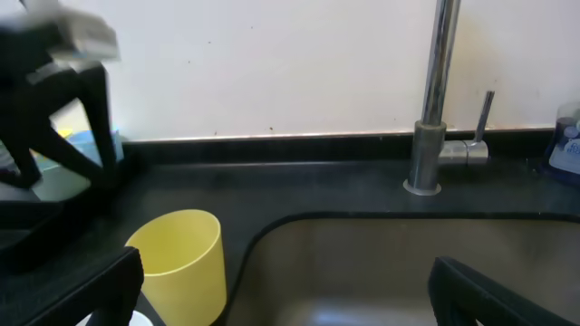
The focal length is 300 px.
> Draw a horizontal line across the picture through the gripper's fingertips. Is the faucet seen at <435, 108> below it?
no
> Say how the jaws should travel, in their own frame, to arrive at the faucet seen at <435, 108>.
0.170 meters right, 0.032 meters down, 0.273 meters forward
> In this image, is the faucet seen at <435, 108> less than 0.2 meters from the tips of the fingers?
no
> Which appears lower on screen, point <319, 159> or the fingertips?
the fingertips
